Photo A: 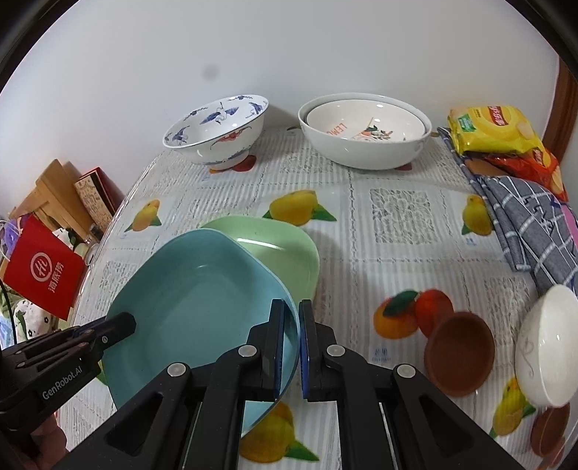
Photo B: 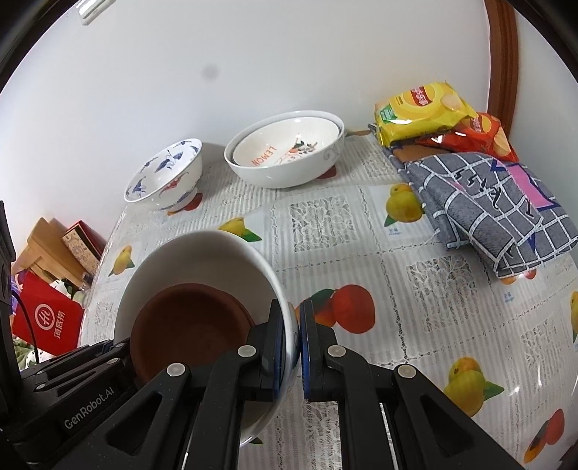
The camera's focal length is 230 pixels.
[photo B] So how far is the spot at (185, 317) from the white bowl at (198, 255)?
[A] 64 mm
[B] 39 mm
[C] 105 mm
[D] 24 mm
B

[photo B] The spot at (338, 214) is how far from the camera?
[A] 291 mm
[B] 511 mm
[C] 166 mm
A

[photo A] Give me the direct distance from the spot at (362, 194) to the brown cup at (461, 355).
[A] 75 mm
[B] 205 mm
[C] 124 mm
B

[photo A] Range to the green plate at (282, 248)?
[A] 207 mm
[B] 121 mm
A

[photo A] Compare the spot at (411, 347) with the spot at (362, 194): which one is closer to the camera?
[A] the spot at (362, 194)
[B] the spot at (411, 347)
B

